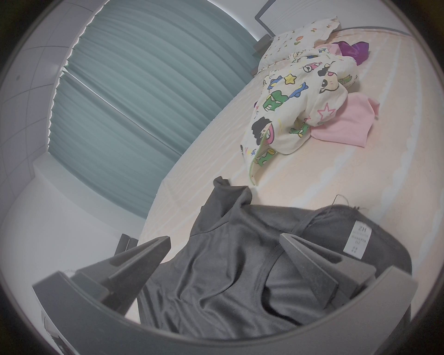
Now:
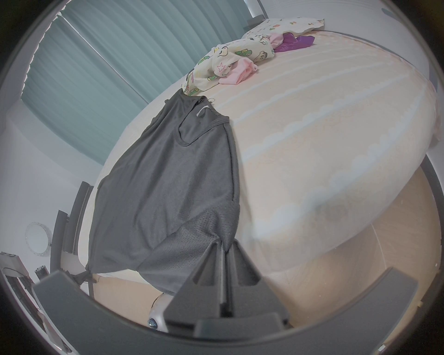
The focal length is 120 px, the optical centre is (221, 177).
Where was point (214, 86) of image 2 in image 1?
[304, 143]
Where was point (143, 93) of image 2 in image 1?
[171, 144]
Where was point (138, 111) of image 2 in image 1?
[170, 162]
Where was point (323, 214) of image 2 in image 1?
out of view
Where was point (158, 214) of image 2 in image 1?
out of view
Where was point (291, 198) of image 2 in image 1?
out of view
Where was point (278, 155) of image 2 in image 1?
out of view
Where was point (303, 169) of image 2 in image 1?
out of view
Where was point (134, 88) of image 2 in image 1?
[162, 140]
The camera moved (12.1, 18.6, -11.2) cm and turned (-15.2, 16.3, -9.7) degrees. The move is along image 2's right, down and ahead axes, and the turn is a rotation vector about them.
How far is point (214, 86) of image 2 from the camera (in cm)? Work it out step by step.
Match in image 1: (304, 143)
Lens distortion: too large to triangulate
Depth by eye ≈ 30.5 cm
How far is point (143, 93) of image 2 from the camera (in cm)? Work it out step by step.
Match in image 1: (171, 144)
Lens distortion: too large to triangulate
Depth by eye ≈ 116.8 cm
